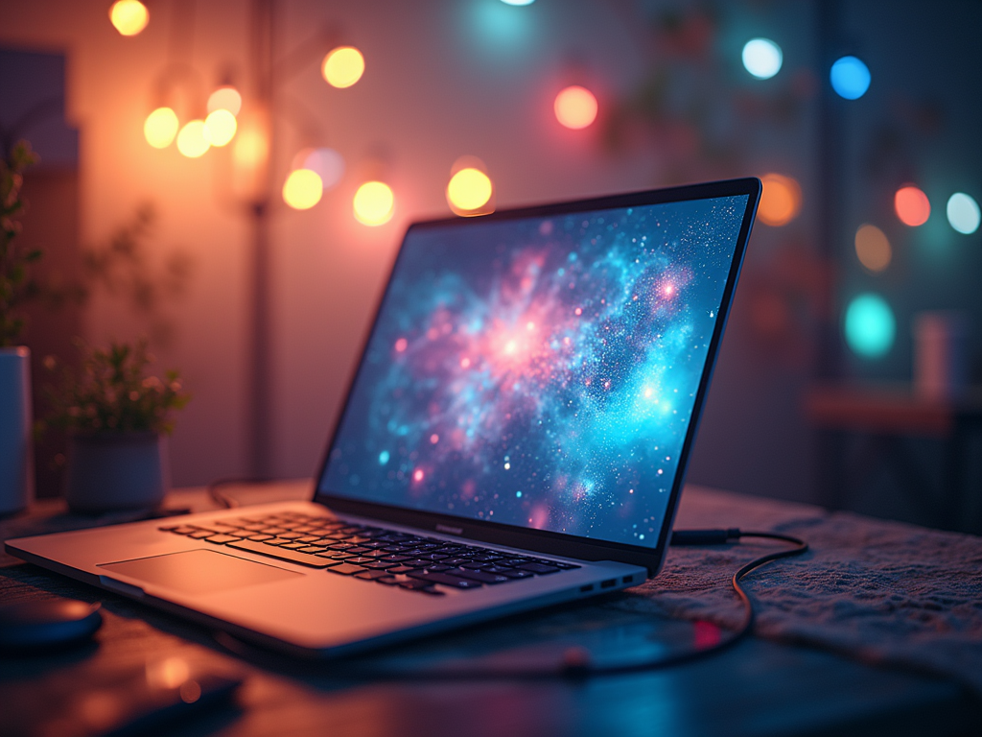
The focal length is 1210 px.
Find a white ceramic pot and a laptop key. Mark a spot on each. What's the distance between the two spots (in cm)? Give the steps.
White ceramic pot: at (116, 472), depth ≈ 80.5 cm
Laptop key: at (282, 554), depth ≈ 59.9 cm
Offset across the image ≈ 14.7 cm
Depth offset = 80.5 - 59.9 = 20.6 cm
Distance = sqrt(offset across the image^2 + depth offset^2) = sqrt(14.7^2 + 20.6^2) = 25.3 cm
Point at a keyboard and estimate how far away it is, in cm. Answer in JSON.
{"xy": [369, 550], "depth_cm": 60.8}
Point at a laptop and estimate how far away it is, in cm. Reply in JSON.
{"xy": [472, 439], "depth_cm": 68.9}
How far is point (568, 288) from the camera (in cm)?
67.4
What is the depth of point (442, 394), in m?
0.72
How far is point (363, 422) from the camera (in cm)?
77.1
